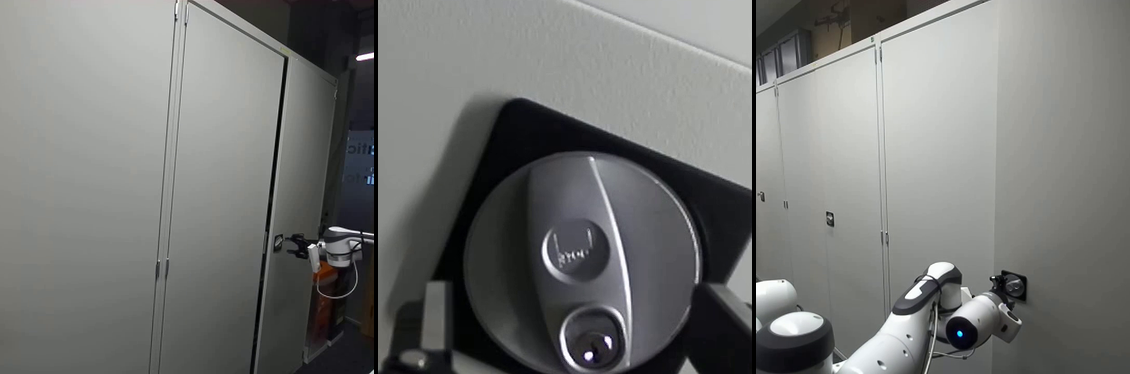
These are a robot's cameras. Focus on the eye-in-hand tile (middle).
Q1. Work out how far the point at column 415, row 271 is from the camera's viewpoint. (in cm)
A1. Roughly 22.6 cm from the viewpoint.

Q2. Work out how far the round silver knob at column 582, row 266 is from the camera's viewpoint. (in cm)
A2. Roughly 21.4 cm from the viewpoint.

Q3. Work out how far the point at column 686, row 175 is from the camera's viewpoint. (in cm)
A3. Roughly 22.5 cm from the viewpoint.

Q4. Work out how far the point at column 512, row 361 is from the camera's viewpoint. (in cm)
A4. Roughly 22.8 cm from the viewpoint.

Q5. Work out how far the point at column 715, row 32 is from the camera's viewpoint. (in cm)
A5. Roughly 22.6 cm from the viewpoint.

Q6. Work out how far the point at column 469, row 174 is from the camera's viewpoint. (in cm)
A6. Roughly 22.5 cm from the viewpoint.

